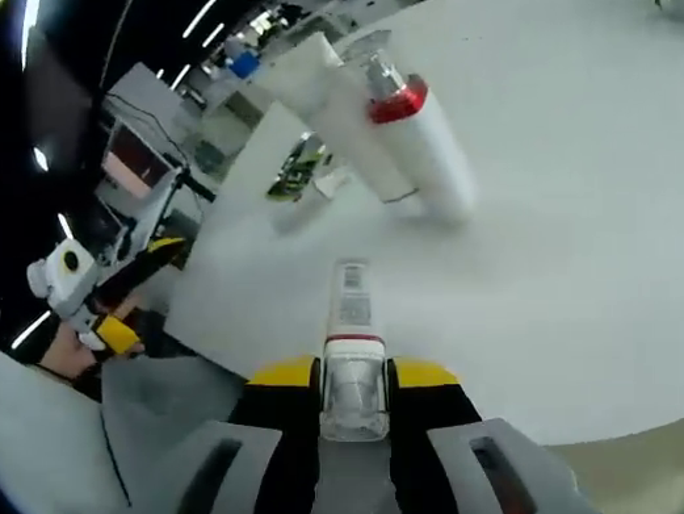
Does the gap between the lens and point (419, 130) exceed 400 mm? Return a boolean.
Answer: False
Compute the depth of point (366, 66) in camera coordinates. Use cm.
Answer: Close to 13.3 cm.
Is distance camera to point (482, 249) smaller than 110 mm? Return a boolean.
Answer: False
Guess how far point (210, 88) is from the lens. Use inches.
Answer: It's 110.4 in away.
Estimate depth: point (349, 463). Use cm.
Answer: I'd say 18.7 cm.
